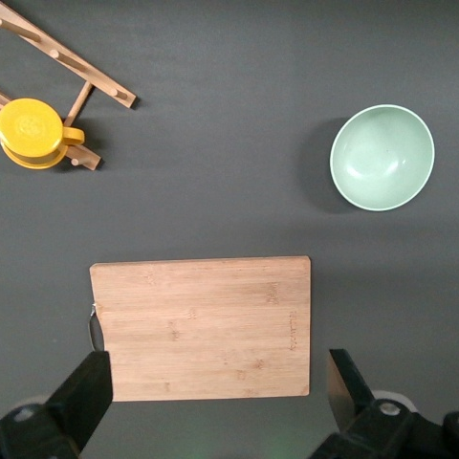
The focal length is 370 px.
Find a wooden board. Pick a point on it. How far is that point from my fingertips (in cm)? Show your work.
Where the fingertips would meet: pixel (220, 373), depth: about 16.4 cm
Wooden board: pixel (197, 329), depth: about 58.1 cm
Forward = object depth - fingertip depth = 58.1 - 16.4 = 41.7 cm
Right of the fingertips: about -6.2 cm
Down from the fingertips: about 8.8 cm
Distance = sqrt(forward^2 + right^2 + down^2) = sqrt(41.7^2 + (-6.2)^2 + 8.8^2) = 43.1 cm
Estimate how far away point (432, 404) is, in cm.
63.2
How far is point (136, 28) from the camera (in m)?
0.486
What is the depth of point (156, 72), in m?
0.499
